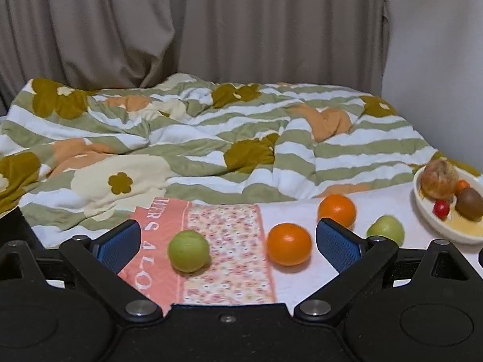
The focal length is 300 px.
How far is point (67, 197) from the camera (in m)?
0.693
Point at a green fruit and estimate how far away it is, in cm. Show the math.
Position in the image: (188, 249)
Edge pixels: (169, 260), (207, 242)
Size in the image = √((207 − 169)² + (260 − 242)²) = 42 px
Physical size ≈ 5.1 cm
Distance = focal length × physical size ÷ size in the image = 300 × 5.1 ÷ 42 = 36.4 cm
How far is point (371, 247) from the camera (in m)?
0.098
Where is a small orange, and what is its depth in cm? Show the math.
Position in the image: (289, 243)
Edge pixels: (289, 222), (289, 266)
Size in the image = 266 − 222 = 44 px
Physical size ≈ 5.4 cm
Distance = focal length × physical size ÷ size in the image = 300 × 5.4 ÷ 44 = 36.8 cm
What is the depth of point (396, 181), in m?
0.694
